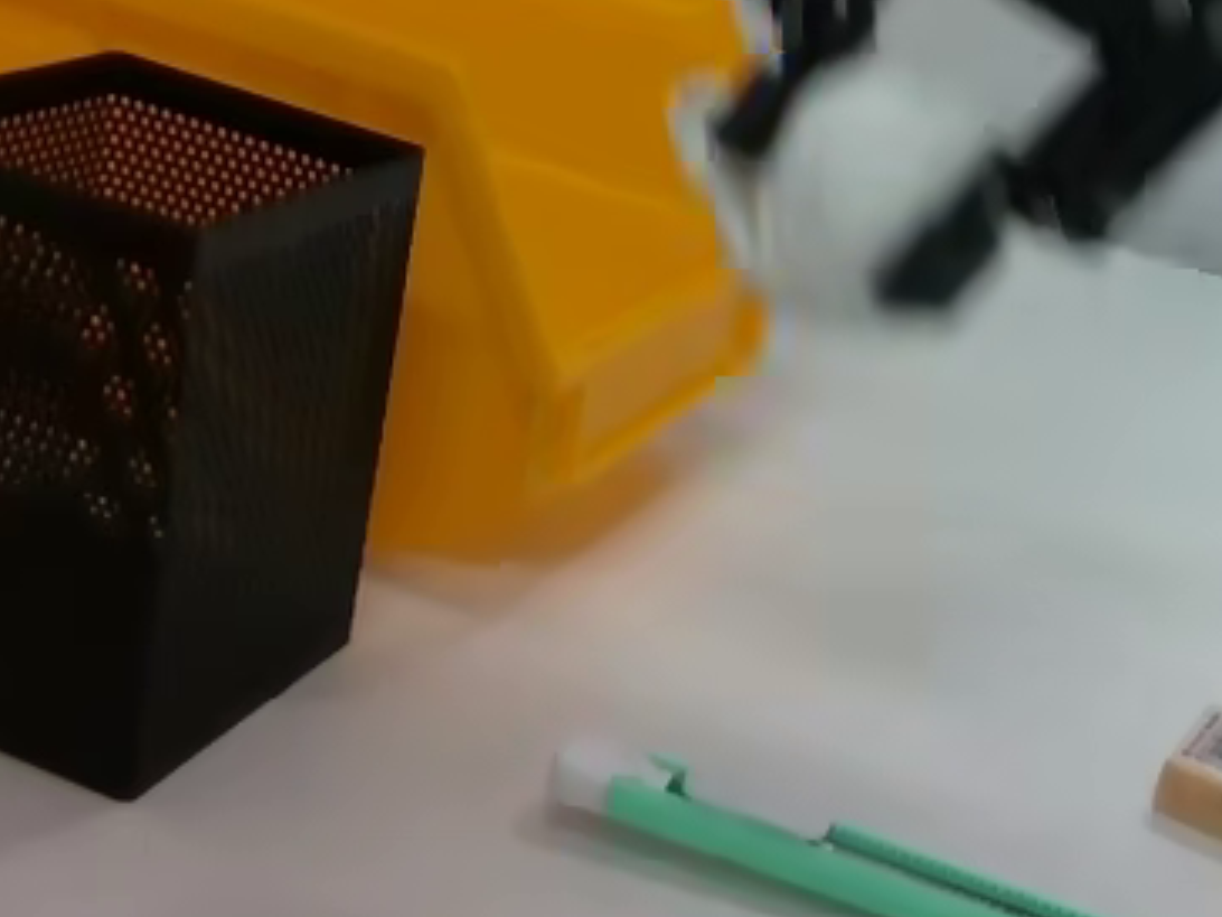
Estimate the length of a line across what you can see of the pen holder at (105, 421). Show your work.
Actual size ≈ 14.0 cm
Edges: (139, 62), (139, 794)
Size in the image = 794 - 62 = 732 px
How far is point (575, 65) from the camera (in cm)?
55.0
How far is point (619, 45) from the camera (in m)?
0.545
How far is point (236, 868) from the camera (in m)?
0.352
